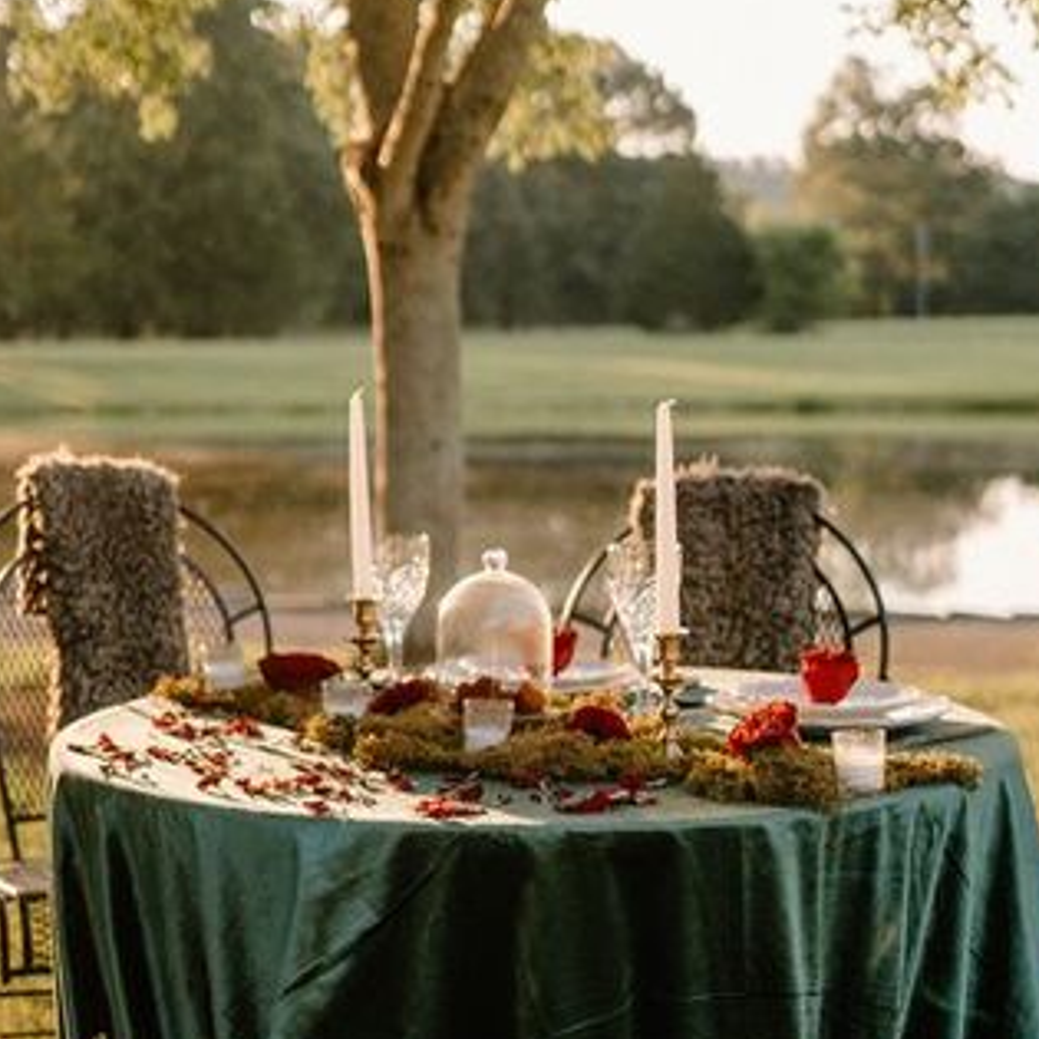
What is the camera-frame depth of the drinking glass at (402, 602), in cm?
469.5
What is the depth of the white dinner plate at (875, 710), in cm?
437.1
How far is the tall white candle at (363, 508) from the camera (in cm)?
452.0
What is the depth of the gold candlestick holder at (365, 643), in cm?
481.6
